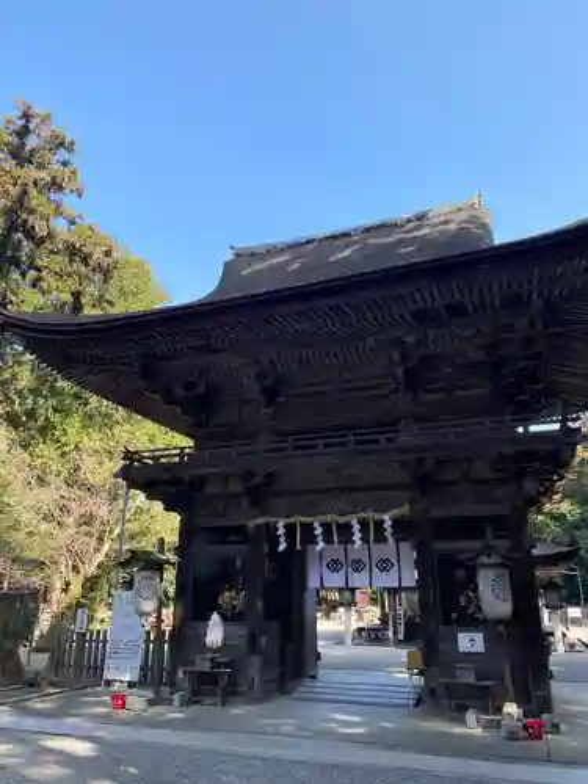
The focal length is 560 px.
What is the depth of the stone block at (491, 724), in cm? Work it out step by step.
Opposite edges: (478, 722), (502, 722)
Physical span ≈ 30.5 cm
Span in pixels = 502 - 478 = 24 px
Depth = focal length * physical span / span in pixels = 560 * 30.5 / 24 = 711.7 cm
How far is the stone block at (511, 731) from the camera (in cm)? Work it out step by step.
Opposite edges: (501, 733), (524, 733)
Physical span ≈ 28.1 cm
Span in pixels = 524 - 501 = 23 px
Depth = focal length * physical span / span in pixels = 560 * 28.1 / 23 = 684.2 cm
